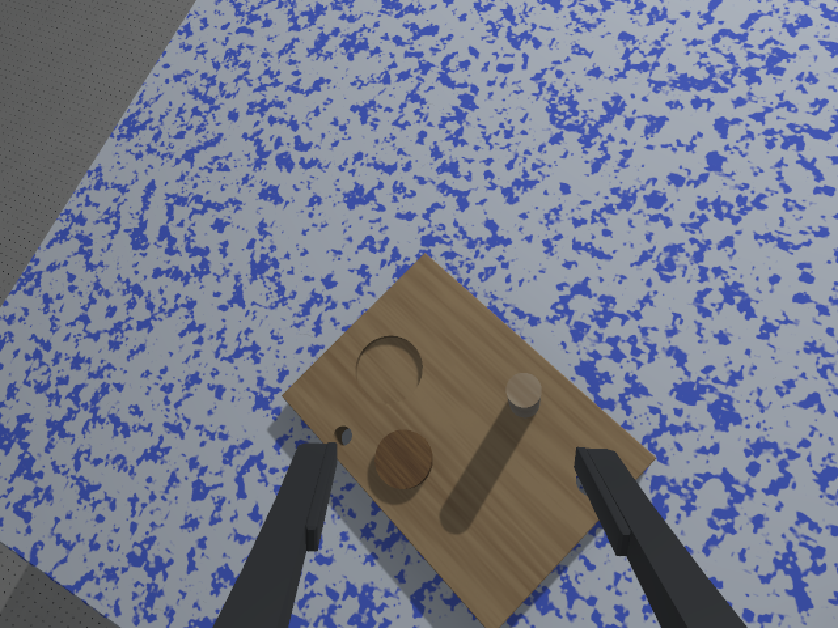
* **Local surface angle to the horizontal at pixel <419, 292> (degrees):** 0
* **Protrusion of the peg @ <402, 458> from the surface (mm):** 6
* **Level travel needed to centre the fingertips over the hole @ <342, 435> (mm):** 90
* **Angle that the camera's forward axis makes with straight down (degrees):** 19
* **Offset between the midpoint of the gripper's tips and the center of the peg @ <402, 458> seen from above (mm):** 53
